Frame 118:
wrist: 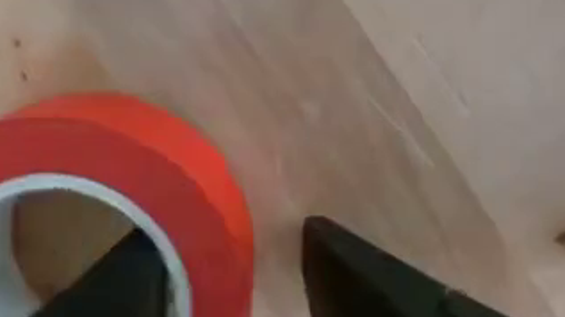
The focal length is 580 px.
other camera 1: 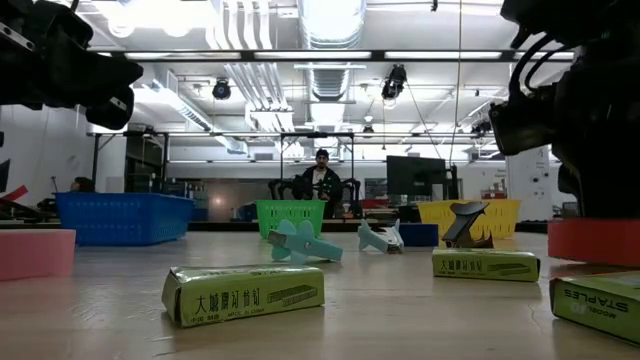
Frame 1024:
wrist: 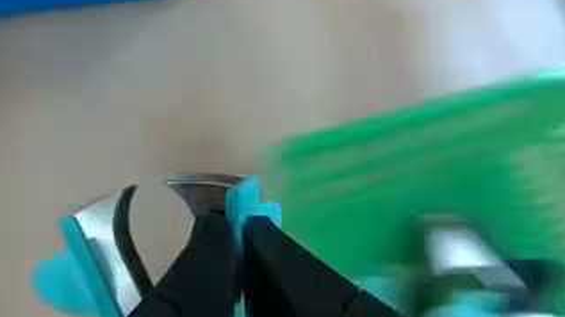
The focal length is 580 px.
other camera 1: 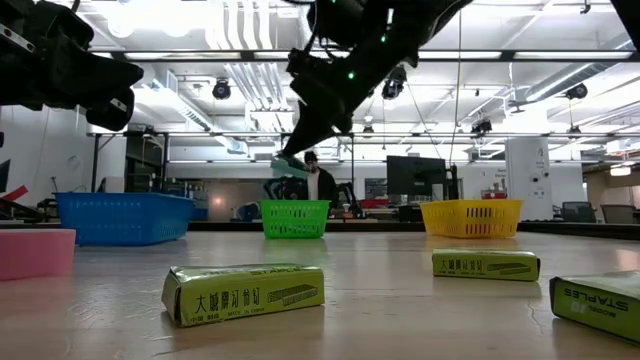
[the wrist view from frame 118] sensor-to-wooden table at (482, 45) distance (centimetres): 10
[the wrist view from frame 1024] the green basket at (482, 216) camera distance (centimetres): 27
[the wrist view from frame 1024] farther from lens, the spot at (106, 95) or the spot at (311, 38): spot at (311, 38)
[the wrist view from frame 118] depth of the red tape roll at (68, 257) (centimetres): 12
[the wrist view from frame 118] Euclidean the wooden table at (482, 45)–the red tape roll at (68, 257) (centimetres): 9
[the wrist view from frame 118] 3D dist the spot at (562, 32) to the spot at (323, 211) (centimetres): 5
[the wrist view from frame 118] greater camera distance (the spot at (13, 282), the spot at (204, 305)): spot at (13, 282)
